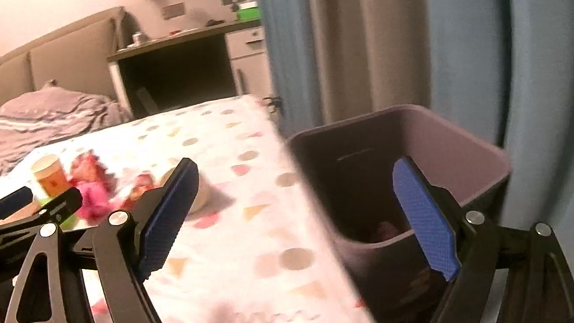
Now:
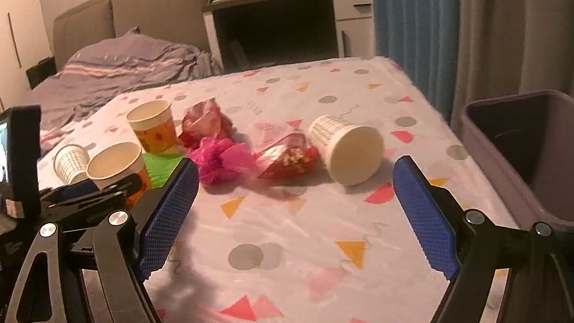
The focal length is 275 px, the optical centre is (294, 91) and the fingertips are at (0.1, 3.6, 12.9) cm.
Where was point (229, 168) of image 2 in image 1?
[96, 206]
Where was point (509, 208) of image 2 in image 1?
[319, 231]
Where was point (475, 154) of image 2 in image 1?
[302, 180]
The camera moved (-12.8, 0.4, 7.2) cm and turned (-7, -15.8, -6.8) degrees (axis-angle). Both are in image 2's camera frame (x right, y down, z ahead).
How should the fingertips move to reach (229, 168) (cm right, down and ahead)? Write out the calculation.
Match in image 1: (96, 206)
Lens distortion: too large to triangulate
Depth ≈ 29.4 cm
Right of the camera ≈ -7.4 cm
Down from the camera ≈ 8.6 cm
From the fingertips = (right, down, depth) − fingertips = (-7.4, 8.6, 29.4) − (0.1, 3.6, 12.9) = (-7.5, 5.0, 16.5) cm
Between the fingers? no
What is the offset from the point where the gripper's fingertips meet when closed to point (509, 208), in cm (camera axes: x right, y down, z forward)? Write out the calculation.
Match in image 1: (319, 231)
Lens distortion: too large to triangulate
Depth ≈ 19.4 cm
Right of the camera ≈ 21.7 cm
Down from the camera ≈ 11.9 cm
From the fingertips = (right, down, depth) − fingertips = (21.7, 11.9, 19.4) − (0.1, 3.6, 12.9) = (21.6, 8.3, 6.5) cm
Between the fingers? no
